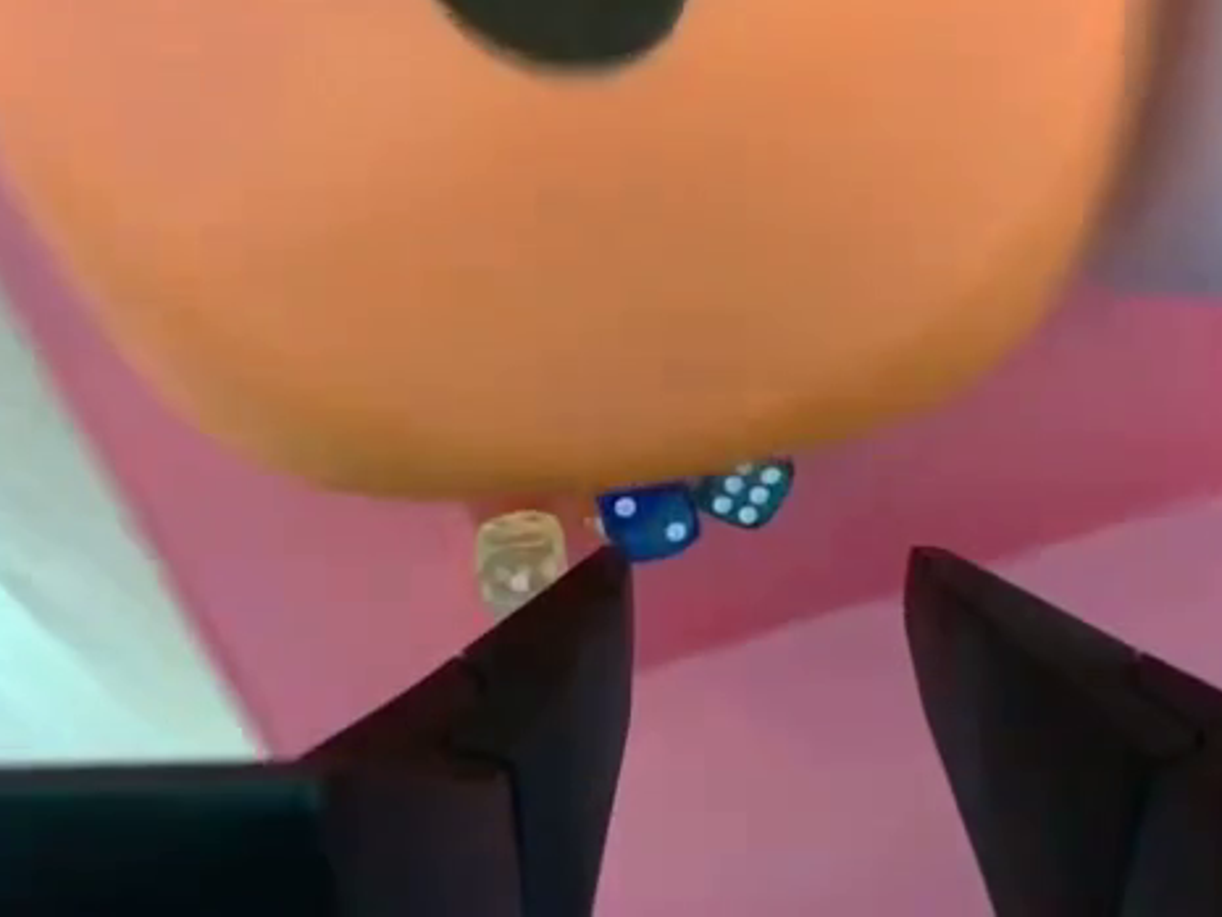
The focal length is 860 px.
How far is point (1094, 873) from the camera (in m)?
0.067
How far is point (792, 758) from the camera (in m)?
0.173
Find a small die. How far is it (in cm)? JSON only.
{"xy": [647, 513], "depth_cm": 12.6}
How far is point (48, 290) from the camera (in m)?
0.124
